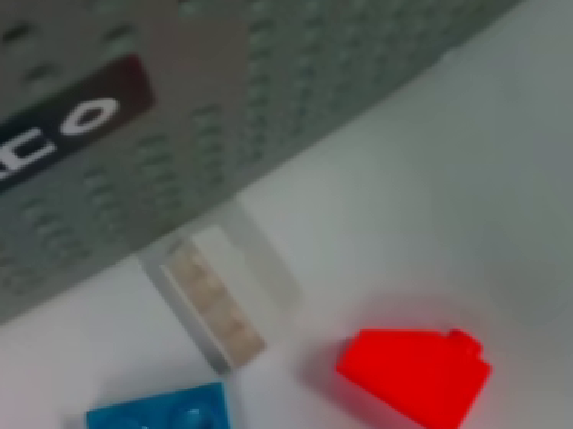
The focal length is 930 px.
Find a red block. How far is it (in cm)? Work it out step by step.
Position in the image: (429, 374)
Edges: (366, 330), (474, 399)
Apparent size = √((474 - 366)² + (399 - 330)²) = 128 px
Physical size ≈ 2.9 cm
Depth = focal length · physical size / apparent size = 930 · 2.9 / 128 = 21.1 cm
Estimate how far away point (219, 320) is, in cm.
21.5
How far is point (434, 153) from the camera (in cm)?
23.8
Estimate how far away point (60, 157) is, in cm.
13.2
